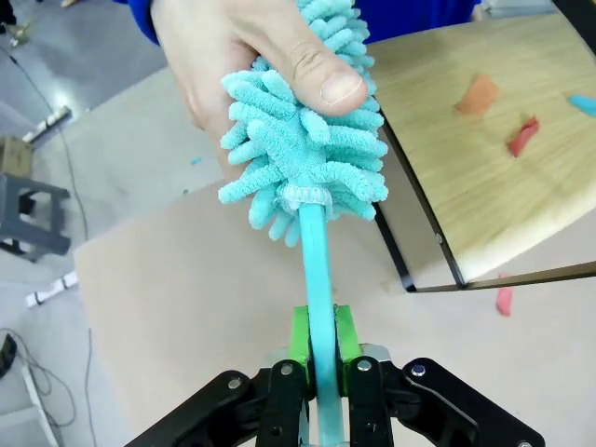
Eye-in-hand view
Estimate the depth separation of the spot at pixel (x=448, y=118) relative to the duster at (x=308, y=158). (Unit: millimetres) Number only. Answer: 109
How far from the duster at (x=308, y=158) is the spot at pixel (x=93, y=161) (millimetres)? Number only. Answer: 1763
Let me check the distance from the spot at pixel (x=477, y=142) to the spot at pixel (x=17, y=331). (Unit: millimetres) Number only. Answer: 2068
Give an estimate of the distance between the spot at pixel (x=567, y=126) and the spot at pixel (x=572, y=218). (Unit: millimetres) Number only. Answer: 85
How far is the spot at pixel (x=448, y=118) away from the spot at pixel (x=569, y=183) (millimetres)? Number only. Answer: 118
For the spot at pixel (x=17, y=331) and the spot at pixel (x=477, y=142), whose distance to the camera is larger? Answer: spot at pixel (x=17, y=331)
